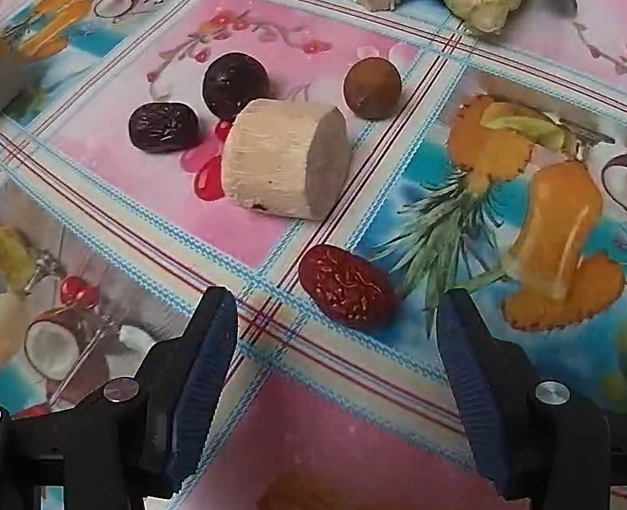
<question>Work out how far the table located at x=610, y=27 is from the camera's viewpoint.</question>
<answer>193 mm.</answer>
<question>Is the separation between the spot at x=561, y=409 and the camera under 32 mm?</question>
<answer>No.</answer>
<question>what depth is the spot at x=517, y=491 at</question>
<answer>68 mm.</answer>
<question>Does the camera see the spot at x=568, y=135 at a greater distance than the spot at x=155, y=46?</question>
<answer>No.</answer>
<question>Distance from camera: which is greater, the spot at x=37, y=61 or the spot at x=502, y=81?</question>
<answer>The spot at x=37, y=61.</answer>
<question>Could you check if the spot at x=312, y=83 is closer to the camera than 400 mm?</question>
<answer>Yes.</answer>
